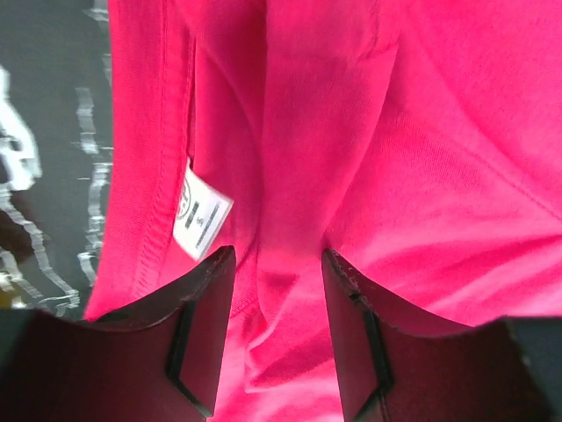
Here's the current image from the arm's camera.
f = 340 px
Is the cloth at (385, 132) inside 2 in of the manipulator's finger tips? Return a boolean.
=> False
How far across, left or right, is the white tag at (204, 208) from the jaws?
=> It's 1.2 in left.
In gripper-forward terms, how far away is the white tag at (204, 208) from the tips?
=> Roughly 0.4 in ahead of the tips.
